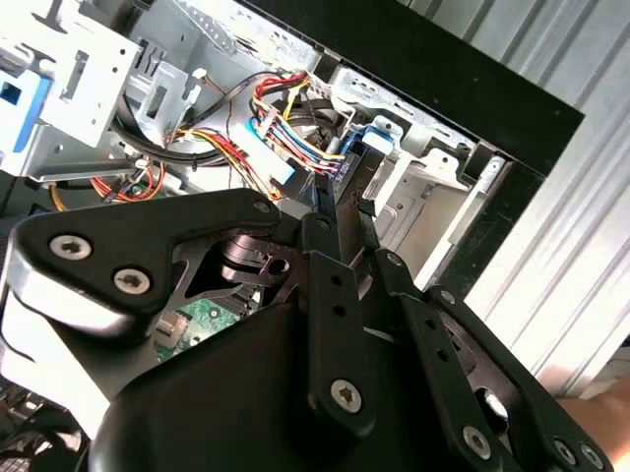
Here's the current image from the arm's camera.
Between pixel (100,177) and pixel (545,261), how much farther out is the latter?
6 cm farther.
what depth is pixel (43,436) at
It's 34 cm away.
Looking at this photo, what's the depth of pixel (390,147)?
Approximately 21 cm.
